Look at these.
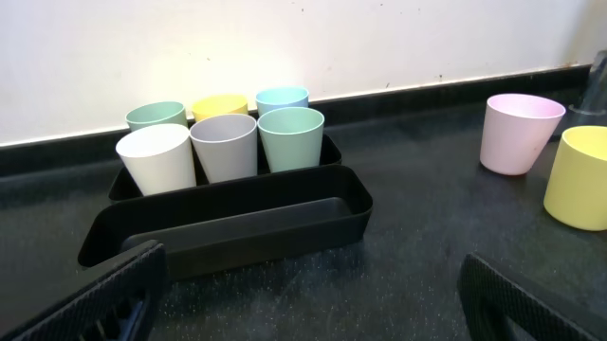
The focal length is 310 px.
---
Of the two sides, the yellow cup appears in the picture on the right.
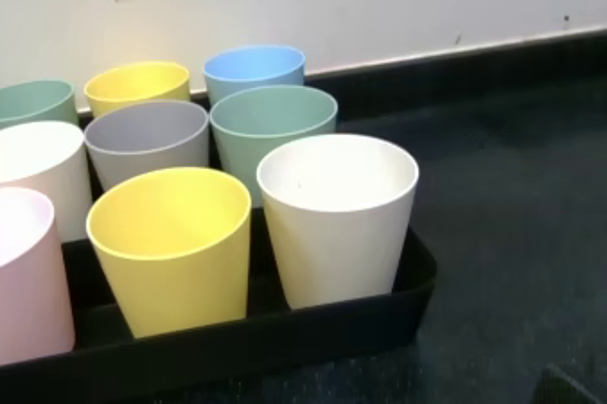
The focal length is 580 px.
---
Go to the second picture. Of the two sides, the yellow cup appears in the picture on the left.
